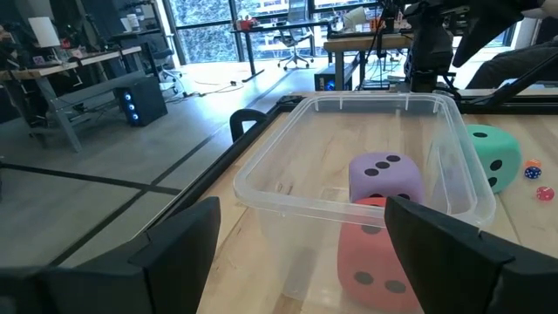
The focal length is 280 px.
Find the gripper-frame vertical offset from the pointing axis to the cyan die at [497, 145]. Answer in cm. down by 5.2 cm
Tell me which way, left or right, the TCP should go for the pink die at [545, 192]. right
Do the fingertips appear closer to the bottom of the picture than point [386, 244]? no
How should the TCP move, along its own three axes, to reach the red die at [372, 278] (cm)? right by 6.7 cm, then down by 12.0 cm, then forward by 9.2 cm
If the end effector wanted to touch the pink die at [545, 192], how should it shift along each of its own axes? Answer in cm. right by 34.6 cm, then down by 11.4 cm, then forward by 24.3 cm
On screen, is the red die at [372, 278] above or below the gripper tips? below
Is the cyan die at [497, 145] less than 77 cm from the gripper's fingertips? yes
